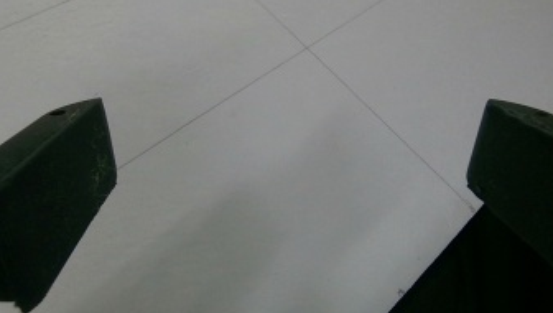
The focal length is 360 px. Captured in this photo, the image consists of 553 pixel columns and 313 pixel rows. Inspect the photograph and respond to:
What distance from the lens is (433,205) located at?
155 millimetres

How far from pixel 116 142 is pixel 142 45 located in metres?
0.052

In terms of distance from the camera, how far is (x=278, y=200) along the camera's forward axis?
0.479ft

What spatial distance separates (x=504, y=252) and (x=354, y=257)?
0.224ft

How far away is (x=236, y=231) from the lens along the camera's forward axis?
0.138 metres

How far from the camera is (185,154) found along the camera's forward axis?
14.8 centimetres

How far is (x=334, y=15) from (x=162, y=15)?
0.300ft

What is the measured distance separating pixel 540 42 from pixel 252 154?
18.2 cm

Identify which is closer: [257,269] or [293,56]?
[257,269]

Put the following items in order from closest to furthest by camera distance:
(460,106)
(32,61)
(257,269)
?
(257,269) → (32,61) → (460,106)

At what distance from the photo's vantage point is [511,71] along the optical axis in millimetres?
193

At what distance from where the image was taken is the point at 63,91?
151mm

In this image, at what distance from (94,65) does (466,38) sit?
19.5 centimetres

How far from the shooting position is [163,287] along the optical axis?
12.7cm

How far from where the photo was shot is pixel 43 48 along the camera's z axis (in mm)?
158

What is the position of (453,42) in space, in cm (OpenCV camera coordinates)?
(9.8, -6.3, 19.6)

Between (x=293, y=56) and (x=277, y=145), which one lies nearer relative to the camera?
(x=277, y=145)

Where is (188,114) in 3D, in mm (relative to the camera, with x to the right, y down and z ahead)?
(-39, -19, 156)

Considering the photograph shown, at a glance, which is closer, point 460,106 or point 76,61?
point 76,61

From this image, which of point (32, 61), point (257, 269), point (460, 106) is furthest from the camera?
point (460, 106)

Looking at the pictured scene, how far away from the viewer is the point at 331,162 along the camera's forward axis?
0.513 ft

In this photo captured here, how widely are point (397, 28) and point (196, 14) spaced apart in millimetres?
109

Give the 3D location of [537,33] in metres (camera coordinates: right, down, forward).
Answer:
(0.151, -0.071, 0.206)
